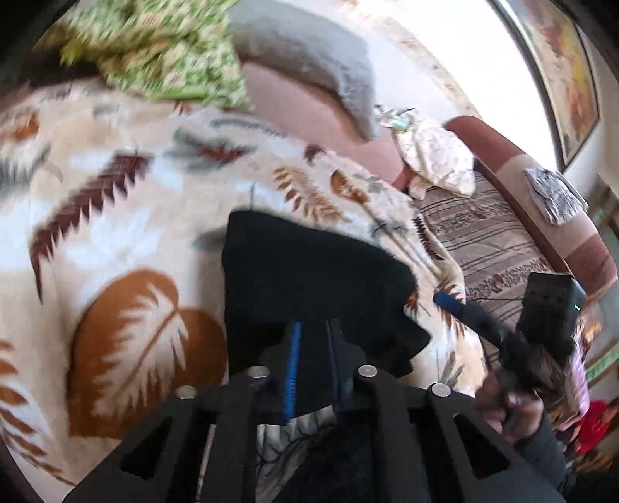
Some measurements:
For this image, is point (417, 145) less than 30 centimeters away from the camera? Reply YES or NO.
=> NO
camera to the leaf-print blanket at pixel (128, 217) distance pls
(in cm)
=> 17.4
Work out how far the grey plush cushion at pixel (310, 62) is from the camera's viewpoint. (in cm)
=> 44.5
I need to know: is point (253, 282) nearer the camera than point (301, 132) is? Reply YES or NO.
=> YES
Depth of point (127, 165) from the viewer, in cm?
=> 20.0
